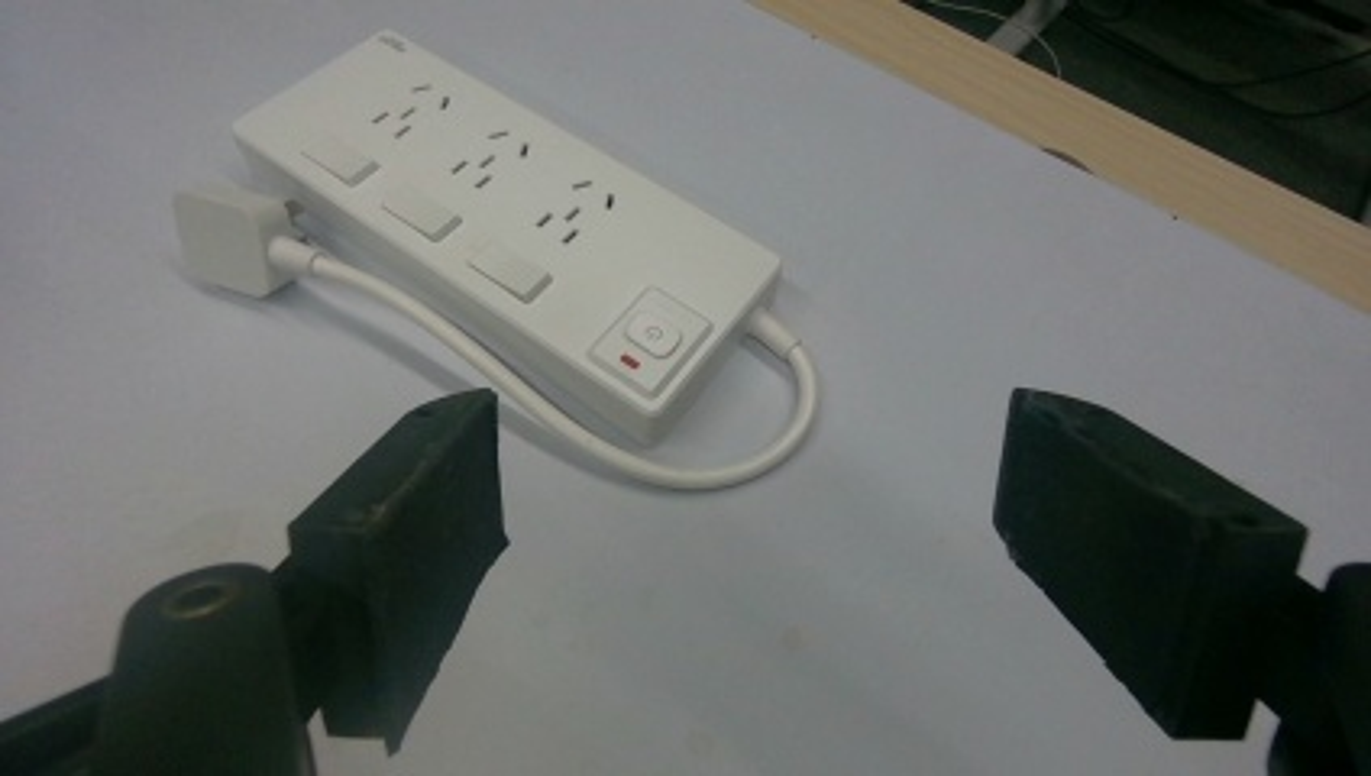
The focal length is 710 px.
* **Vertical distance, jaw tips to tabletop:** 13.0 cm.
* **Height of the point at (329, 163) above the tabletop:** 2.5 cm.
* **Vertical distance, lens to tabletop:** 23.1 cm.
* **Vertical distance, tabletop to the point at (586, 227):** 2.5 cm.
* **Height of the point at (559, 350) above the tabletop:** 2.5 cm.
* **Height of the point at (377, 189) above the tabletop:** 2.4 cm.
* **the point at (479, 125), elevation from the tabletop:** 2.4 cm.
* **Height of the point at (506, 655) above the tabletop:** 0.0 cm.
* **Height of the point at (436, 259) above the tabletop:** 2.5 cm.
